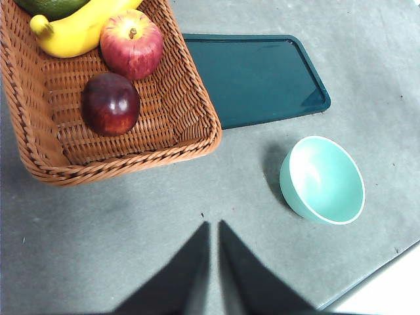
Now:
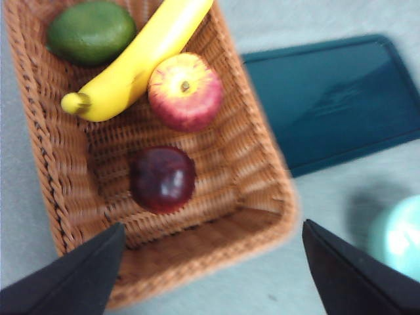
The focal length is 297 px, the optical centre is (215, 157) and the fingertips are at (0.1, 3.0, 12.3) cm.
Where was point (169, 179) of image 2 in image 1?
[118, 96]
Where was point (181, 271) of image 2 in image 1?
[126, 164]
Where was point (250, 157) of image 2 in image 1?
[186, 98]
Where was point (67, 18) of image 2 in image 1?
out of view
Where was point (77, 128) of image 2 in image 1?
[35, 65]
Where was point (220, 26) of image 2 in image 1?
[162, 0]
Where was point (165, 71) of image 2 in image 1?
[117, 18]
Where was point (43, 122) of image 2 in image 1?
[10, 44]
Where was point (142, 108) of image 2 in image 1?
[95, 60]
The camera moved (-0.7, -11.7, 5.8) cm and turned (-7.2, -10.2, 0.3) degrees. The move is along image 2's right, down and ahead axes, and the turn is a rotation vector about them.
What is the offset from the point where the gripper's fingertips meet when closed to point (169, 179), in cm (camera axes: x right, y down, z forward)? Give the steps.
Same point in image 1: (118, 96)
Lens distortion: small
Without the rotation = (118, 96) rotated by (7.2, 10.2, -0.3) degrees = (171, 60)
Disparity in y = 60 - 179 = -119 px
Pixels from centre = 60 - 157 = -97 px
Depth = (focal length × move down - pixels from centre × move ahead) / disparity = (297 × (-11.7) - (-97) × 5.8) / (-119) = (-3474.9 - (-562.6)) / (-119) = -2912.3 / (-119) = 24.5 cm
Right of the camera = (x - centre x) × depth / focal length = (169 - 215) × 24.5 / 297 = -3.8 cm
Down from the camera = (y - centre y) × depth / focal length = (179 - 157) × 24.5 / 297 = 1.8 cm
From the fingertips = (right, down, depth) - fingertips = (-3.8, 1.8, 24.5) - (0.1, 3.0, 12.3) = (-3.9, -1.2, 12.2) cm
Between the fingers? no
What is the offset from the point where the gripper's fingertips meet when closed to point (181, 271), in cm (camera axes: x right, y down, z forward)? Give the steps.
Same point in image 1: (126, 164)
Lens distortion: small
Without the rotation = (126, 164) rotated by (7.2, 10.2, -0.3) degrees = (181, 127)
Disparity in y = 127 - 271 = -144 px
Pixels from centre = 127 - 157 = -30 px
Depth = (focal length × move down - pixels from centre × move ahead) / disparity = (297 × (-11.7) - (-30) × 5.8) / (-144) = (-3474.9 - (-174)) / (-144) = -3300.9 / (-144) = 22.9 cm
Right of the camera = (x - centre x) × depth / focal length = (181 - 215) × 22.9 / 297 = -2.6 cm
Down from the camera = (y - centre y) × depth / focal length = (271 - 157) × 22.9 / 297 = 8.8 cm
From the fingertips = (right, down, depth) - fingertips = (-2.6, 8.8, 22.9) - (0.1, 3.0, 12.3) = (-2.7, 5.8, 10.6) cm
Between the fingers? no
